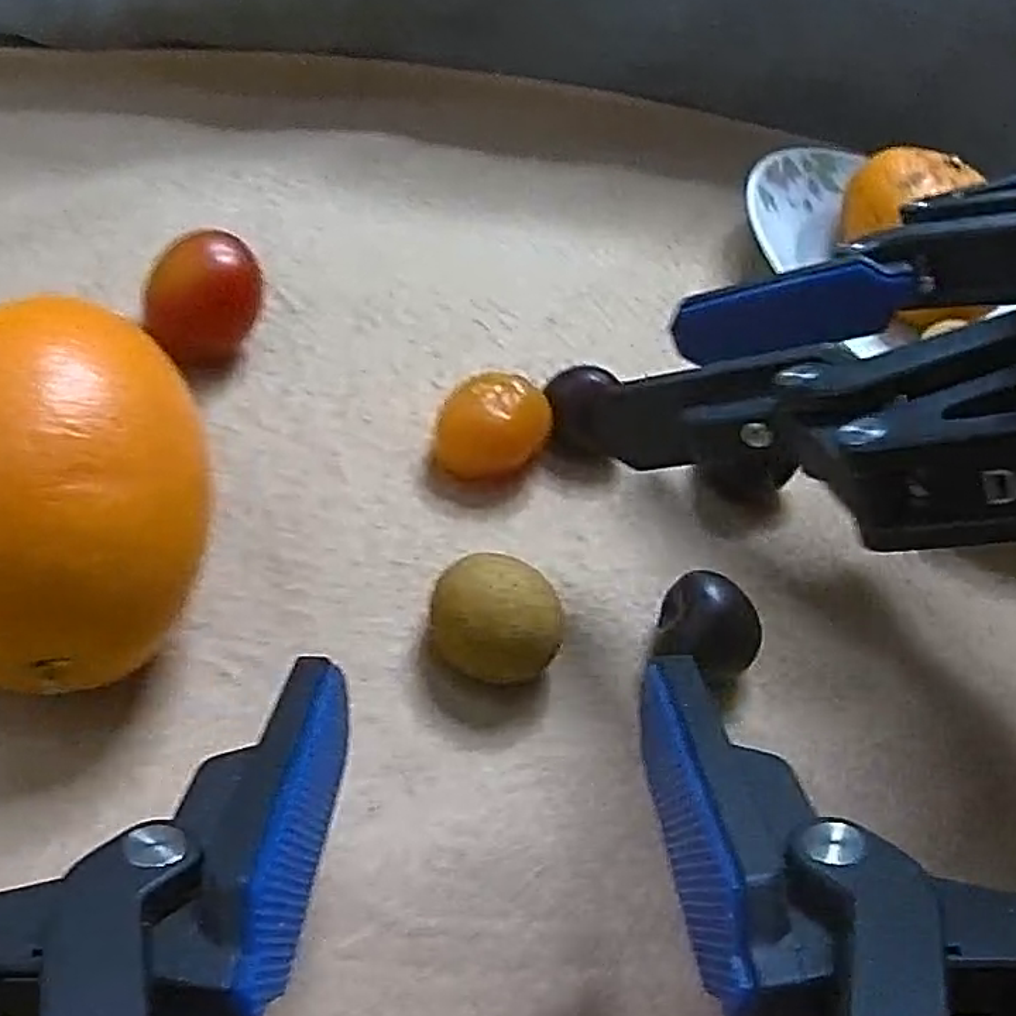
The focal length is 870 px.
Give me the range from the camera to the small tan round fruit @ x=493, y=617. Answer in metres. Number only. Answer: 0.161
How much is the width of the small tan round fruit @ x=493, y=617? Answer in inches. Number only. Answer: 1.0
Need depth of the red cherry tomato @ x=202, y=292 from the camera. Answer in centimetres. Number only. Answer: 19.4
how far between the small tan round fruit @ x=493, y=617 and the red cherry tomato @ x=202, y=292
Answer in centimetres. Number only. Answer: 10.3
